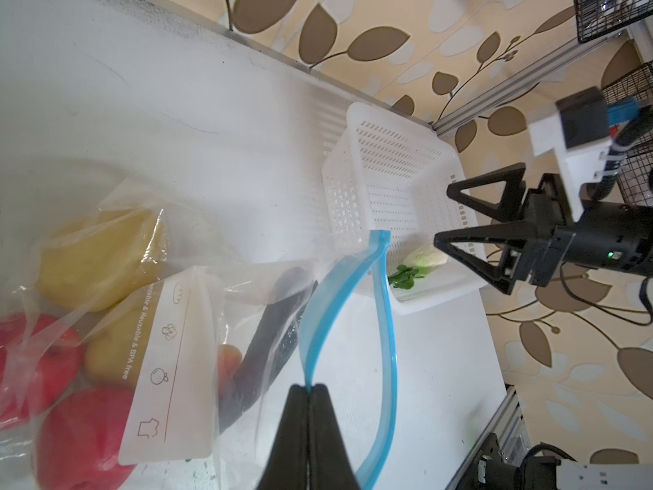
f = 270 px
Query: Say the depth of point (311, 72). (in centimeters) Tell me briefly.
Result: Close to 52.6 centimeters.
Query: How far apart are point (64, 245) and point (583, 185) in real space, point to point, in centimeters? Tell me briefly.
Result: Estimated: 43.5 centimeters.
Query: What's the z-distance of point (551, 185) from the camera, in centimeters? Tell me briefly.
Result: 28.5 centimeters.
